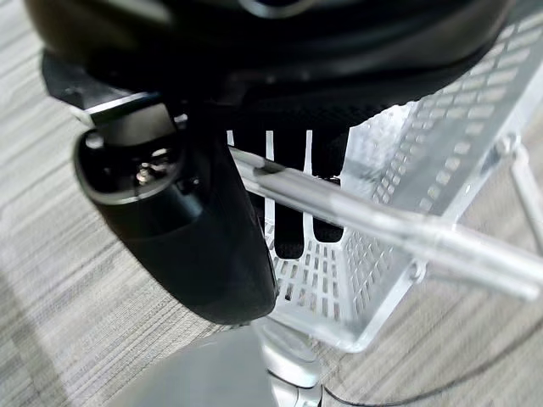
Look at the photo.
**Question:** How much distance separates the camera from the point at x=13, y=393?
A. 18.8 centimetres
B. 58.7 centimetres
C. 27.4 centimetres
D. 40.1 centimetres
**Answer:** B

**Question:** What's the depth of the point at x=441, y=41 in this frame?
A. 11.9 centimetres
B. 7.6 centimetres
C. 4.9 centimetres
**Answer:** C

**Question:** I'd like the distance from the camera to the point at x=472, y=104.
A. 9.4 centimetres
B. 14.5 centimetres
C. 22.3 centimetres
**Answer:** C

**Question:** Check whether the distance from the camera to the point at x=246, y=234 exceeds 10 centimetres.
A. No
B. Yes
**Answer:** A

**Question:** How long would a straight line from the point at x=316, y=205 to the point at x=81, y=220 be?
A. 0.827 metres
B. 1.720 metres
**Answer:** A

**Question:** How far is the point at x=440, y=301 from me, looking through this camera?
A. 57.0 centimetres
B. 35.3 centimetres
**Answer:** A

